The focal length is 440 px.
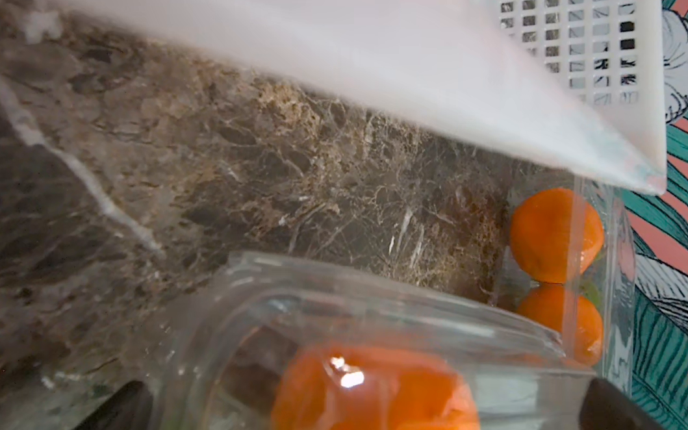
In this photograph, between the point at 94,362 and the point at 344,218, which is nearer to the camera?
the point at 94,362

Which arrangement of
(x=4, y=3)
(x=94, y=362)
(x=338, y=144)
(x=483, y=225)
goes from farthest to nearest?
(x=483, y=225) → (x=338, y=144) → (x=94, y=362) → (x=4, y=3)

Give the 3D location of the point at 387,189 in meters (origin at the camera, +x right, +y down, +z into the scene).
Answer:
(0.021, -0.012, 0.212)

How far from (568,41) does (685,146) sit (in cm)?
36.3

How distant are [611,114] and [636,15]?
2.31 inches

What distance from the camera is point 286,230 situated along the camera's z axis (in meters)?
0.164

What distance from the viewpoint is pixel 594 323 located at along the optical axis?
304 millimetres

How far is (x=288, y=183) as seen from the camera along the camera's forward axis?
0.163 meters

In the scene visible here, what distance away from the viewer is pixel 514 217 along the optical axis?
1.067ft

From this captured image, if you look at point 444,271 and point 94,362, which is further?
point 444,271

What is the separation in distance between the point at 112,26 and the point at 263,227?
7.4 cm

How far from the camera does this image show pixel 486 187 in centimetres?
30.5

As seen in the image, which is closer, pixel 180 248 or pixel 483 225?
pixel 180 248

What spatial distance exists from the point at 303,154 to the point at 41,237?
8.7 cm

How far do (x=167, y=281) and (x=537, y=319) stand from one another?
26.8cm

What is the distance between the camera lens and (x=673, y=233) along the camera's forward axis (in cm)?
52.0

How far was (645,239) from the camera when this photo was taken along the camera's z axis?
539 mm

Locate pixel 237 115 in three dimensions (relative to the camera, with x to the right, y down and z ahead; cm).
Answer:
(-3.5, -3.2, 14.4)

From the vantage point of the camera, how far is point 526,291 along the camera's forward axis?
330 millimetres

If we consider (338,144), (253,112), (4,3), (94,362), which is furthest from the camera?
(338,144)

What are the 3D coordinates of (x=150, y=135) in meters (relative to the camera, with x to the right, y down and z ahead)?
(-0.054, -0.021, 0.123)

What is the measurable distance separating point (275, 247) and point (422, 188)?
106 millimetres

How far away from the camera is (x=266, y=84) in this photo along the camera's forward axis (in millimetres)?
153
